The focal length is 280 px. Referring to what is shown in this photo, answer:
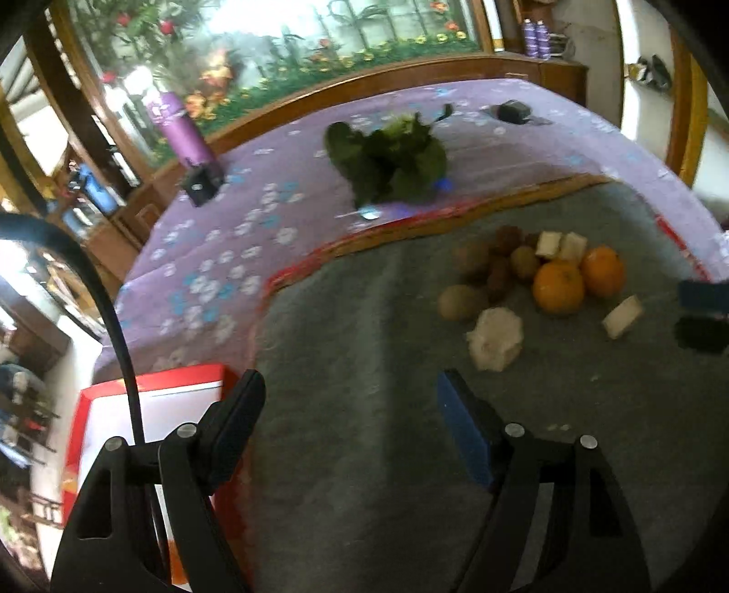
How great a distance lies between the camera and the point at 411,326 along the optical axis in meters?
0.168

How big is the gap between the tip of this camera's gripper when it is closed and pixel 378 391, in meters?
0.028

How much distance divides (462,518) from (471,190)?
0.252 meters

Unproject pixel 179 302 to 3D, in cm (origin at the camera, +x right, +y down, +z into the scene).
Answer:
(-19.4, 0.5, 27.7)

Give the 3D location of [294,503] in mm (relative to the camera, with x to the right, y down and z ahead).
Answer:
(-30, 110, 119)

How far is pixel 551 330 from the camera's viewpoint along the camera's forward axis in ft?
0.449

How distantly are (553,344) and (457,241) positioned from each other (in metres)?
0.103

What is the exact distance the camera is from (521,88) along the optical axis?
37.9 centimetres

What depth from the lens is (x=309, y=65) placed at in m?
0.923

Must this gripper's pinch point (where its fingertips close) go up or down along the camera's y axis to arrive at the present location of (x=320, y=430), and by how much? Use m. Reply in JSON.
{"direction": "down", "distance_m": 0.039}

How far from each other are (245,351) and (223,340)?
0.032 metres

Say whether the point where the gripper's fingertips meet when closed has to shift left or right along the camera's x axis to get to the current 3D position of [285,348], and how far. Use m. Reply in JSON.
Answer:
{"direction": "left", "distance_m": 0.042}

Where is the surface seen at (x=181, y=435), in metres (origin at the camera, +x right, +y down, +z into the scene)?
(-0.049, 0.040, 0.065)

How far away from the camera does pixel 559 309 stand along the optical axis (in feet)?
0.423

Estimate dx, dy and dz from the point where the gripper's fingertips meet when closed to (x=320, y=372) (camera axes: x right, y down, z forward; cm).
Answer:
(-1.7, 1.0, 3.6)

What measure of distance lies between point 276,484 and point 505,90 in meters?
0.677

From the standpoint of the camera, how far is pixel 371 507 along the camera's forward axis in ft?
0.357

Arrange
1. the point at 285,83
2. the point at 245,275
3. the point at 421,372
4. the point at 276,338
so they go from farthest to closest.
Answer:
the point at 285,83 → the point at 245,275 → the point at 276,338 → the point at 421,372

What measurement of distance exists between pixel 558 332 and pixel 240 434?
0.172 m

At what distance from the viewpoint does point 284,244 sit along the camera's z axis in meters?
0.271

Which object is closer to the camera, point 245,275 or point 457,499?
point 457,499

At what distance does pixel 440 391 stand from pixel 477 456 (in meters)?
0.038

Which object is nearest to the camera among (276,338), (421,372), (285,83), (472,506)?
(472,506)

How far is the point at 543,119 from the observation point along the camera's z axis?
292mm

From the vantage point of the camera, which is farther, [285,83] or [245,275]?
[285,83]

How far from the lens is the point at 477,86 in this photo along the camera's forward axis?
415mm

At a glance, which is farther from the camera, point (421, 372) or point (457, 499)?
point (421, 372)
